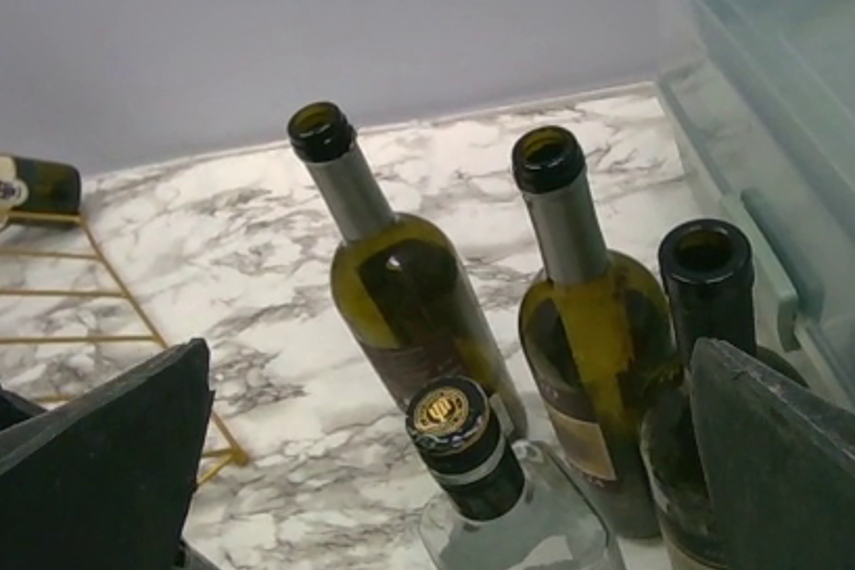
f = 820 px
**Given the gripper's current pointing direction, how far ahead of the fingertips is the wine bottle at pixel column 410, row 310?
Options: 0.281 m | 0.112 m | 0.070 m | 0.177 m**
0.177 m

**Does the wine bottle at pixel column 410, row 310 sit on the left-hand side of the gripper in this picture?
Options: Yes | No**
Yes

